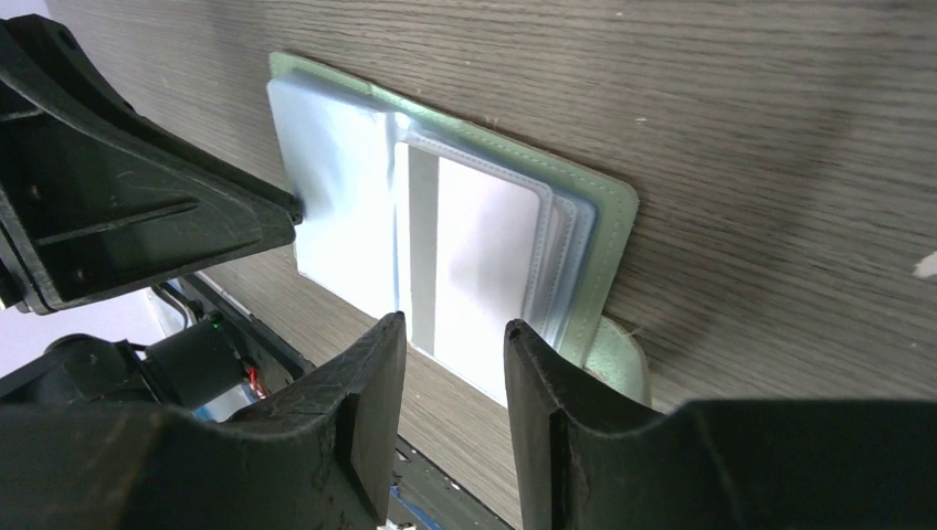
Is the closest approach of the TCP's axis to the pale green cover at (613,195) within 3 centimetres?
no
